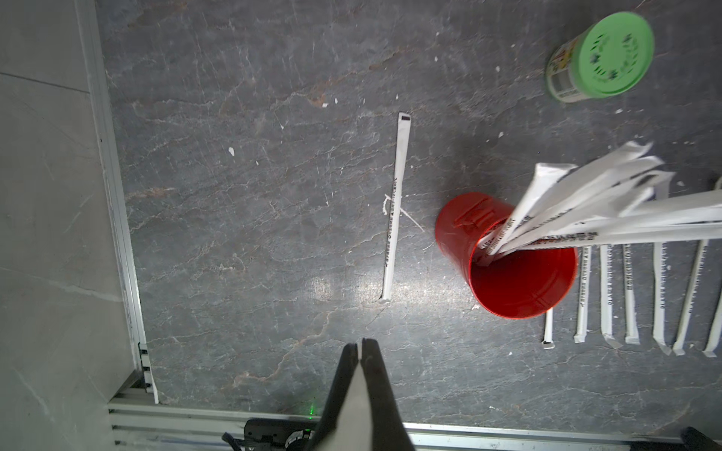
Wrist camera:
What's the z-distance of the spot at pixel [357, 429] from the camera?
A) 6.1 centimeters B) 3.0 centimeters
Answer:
A
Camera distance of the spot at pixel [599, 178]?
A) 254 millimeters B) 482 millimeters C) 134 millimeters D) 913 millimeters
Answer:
C
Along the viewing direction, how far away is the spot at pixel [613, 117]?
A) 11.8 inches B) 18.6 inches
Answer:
A
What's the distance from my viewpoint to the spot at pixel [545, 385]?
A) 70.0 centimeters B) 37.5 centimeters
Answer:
B
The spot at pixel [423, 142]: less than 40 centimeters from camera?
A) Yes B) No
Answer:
A
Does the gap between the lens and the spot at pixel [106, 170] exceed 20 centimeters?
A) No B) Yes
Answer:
B
